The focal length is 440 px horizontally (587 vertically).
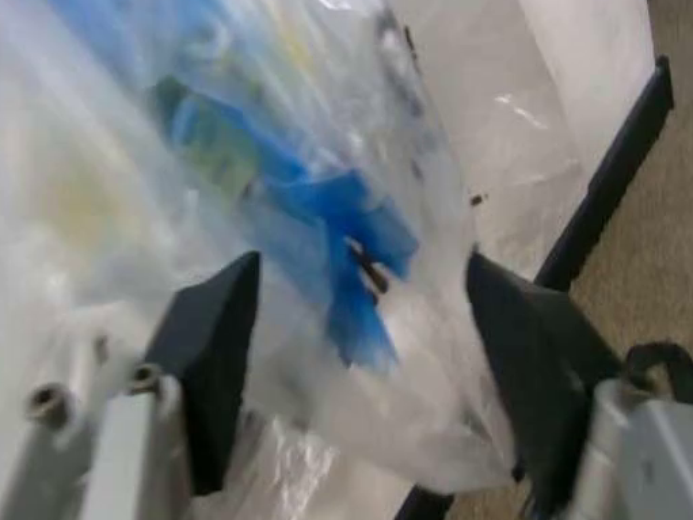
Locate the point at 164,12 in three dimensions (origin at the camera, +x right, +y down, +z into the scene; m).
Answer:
(-0.083, -0.085, 0.201)

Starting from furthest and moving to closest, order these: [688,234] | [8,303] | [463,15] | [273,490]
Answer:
[688,234], [463,15], [273,490], [8,303]

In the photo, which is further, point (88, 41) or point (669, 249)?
point (669, 249)

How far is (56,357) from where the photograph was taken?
0.676 ft

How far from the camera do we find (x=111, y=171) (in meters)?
0.206

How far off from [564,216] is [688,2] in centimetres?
41.0

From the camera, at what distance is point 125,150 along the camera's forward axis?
20.6cm

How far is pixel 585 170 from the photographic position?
0.496 m

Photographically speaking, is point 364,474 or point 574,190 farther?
point 574,190

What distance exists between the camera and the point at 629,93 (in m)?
0.525

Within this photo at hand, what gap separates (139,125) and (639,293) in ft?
1.580

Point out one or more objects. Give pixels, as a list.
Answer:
- garbage bag (303, 186)

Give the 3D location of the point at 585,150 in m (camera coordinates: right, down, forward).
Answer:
(0.259, -0.089, 0.489)

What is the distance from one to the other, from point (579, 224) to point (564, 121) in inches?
3.75

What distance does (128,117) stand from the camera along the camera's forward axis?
0.668 feet

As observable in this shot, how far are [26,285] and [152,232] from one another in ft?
0.193

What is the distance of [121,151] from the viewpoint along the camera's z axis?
20.6 cm

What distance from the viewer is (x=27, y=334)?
7.81 inches
